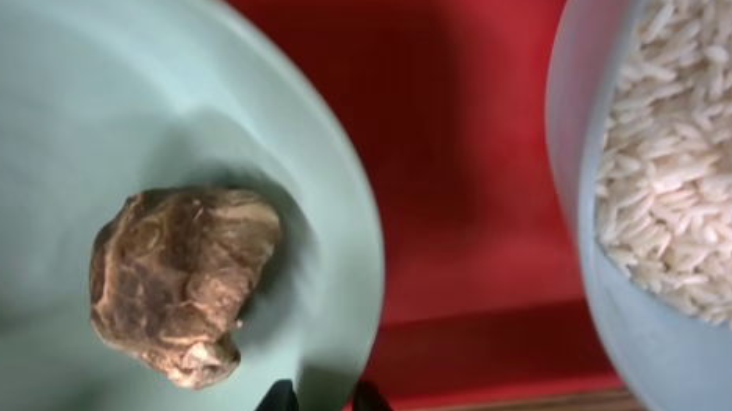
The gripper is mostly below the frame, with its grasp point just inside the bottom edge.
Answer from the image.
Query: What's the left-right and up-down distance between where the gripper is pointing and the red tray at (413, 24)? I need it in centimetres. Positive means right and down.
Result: (+1.7, -6.4)
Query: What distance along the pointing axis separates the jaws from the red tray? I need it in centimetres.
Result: 3.3
